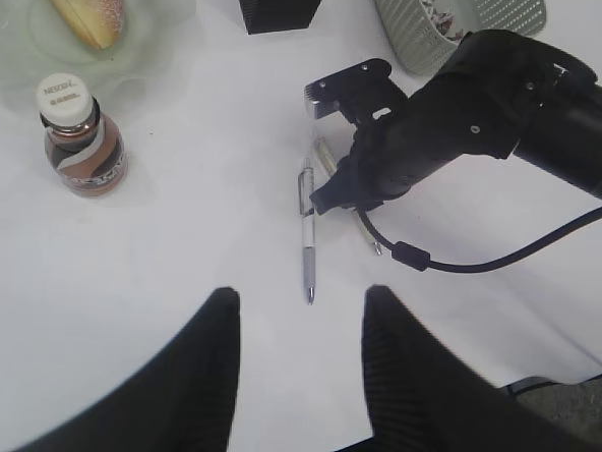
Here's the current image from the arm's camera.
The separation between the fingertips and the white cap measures 262 millimeters.
